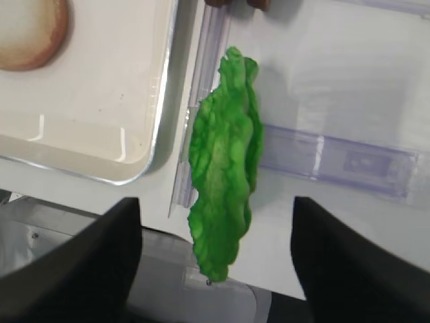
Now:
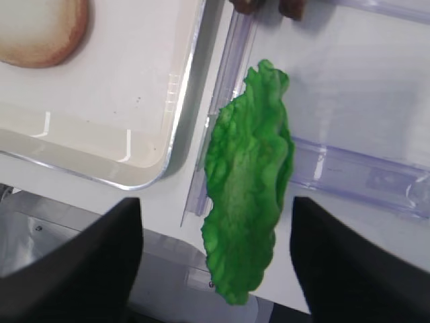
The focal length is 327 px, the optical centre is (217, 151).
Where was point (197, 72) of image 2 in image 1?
[177, 67]
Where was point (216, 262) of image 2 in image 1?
[202, 246]
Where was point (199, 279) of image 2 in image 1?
[196, 278]
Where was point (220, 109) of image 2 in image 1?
[200, 101]
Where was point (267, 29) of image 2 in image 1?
[241, 22]
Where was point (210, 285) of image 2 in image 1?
[208, 283]
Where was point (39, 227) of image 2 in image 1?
[36, 235]
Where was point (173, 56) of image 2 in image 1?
[152, 52]
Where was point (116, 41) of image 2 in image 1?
[97, 41]
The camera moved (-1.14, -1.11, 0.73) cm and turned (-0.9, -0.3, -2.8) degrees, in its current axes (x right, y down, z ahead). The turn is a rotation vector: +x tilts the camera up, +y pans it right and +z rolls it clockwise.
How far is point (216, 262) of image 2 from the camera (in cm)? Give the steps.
In image 1: (202, 246)
Lens distortion: small
With the camera's turn undone = (202, 246) rotated by (0.9, 0.3, 2.8) degrees = (199, 240)
Disparity in y = 240 - 262 = -22 px
Pixels from centre = 240 - 151 = 89 px
Depth = (focal length * move down - pixels from centre * move ahead) / disparity = (327 * (-1.11) - 89 * 0.73) / (-22) = (-362.97 - 64.97) / (-22) = -427.94 / (-22) = 19.5 cm
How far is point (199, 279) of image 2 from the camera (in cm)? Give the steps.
In image 1: (196, 278)
Lens distortion: small
With the camera's turn undone = (196, 278) rotated by (0.9, 0.3, 2.8) degrees = (192, 271)
Disparity in y = 271 - 279 = -8 px, too small to triangulate
Depth: about 51.8 cm
